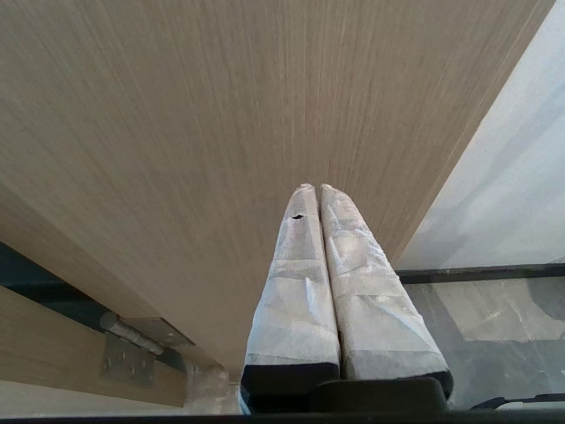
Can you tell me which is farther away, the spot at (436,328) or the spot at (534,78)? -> The spot at (436,328).
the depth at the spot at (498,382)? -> 65.3 cm.
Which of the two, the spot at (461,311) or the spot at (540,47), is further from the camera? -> The spot at (461,311).
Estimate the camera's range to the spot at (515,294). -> 73.0 cm.
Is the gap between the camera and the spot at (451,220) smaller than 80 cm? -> Yep.
